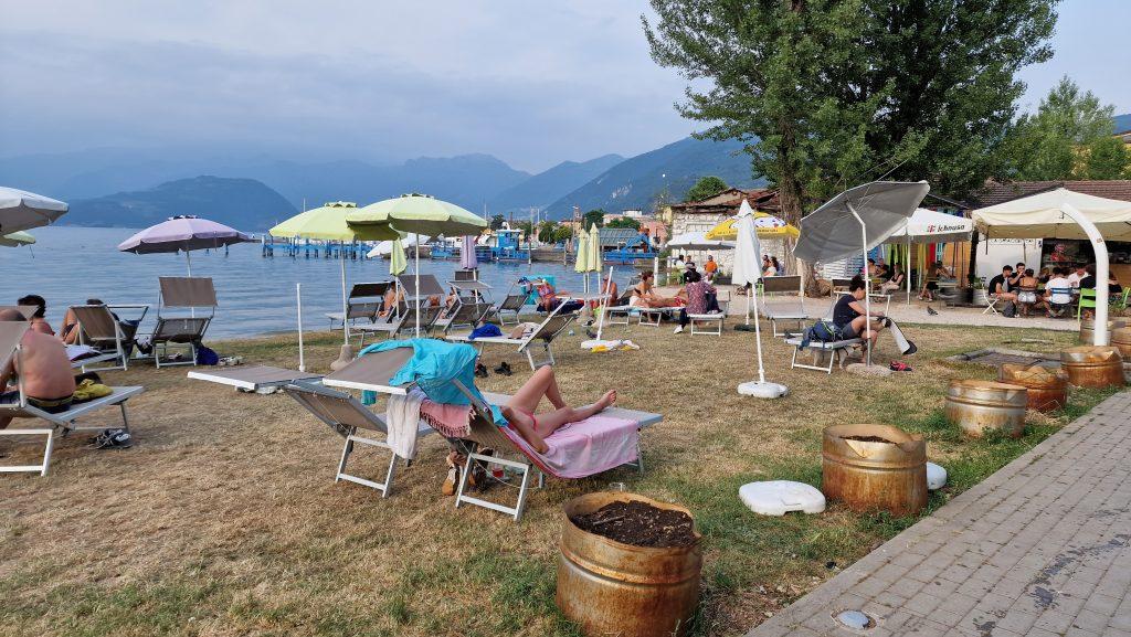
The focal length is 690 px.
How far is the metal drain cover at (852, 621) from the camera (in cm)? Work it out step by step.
Edge pixels: (834, 615), (876, 624)
Actual size ≈ 16.4 cm
Size in pixels = √((876 − 834)² + (624 − 615)²) = 43 px
Depth = focal length × actual size ÷ size in pixels = 690 × 16.4 ÷ 43 = 263.2 cm
